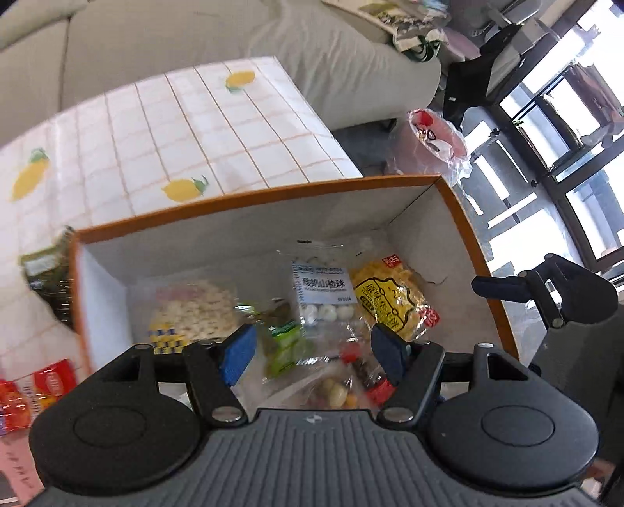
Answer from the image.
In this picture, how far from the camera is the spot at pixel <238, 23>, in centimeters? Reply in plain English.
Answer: From where the picture was taken, the spot at pixel <238, 23> is about 43cm away.
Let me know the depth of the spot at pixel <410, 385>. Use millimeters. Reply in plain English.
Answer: Measured from the camera, the spot at pixel <410, 385> is 71mm away.
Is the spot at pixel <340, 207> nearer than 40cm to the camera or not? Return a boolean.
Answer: True
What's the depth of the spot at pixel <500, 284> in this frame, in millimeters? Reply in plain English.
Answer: The depth of the spot at pixel <500, 284> is 180mm.
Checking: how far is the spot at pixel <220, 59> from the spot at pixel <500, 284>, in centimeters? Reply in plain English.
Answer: The segment joining the spot at pixel <220, 59> and the spot at pixel <500, 284> has a length of 52cm.
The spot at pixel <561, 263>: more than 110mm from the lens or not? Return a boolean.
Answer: True
